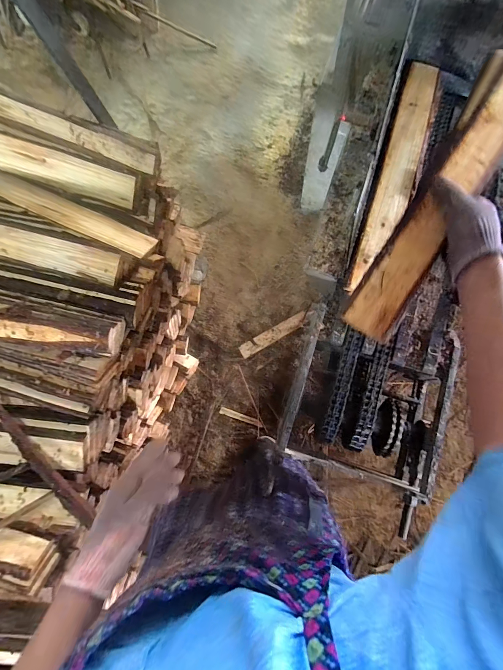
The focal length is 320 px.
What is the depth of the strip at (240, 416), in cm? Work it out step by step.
Edges: (219, 409), (262, 425)
True size ≈ 20.1 cm
Size in the image = √((262 − 219)² + (425 − 409)²) = 46 px
Distance = focal length × true size / size in the image = 320 × 20.1 / 46 = 139.8 cm
